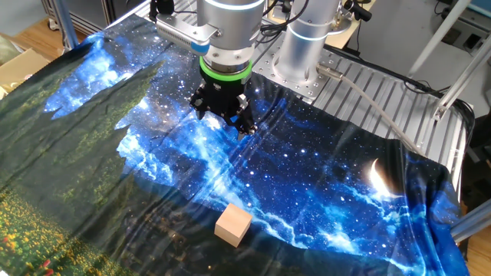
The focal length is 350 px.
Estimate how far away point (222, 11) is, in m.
0.470
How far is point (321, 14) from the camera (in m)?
0.953
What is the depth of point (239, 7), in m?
0.476
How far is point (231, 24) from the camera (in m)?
0.485
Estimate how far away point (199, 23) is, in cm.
51.9
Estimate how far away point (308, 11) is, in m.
0.954
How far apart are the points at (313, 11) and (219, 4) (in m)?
0.559
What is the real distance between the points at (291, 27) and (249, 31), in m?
0.570
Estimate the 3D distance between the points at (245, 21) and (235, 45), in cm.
4.2
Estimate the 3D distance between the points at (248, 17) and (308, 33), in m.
0.564
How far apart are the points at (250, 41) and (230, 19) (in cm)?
5.7
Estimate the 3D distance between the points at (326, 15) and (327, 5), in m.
0.032
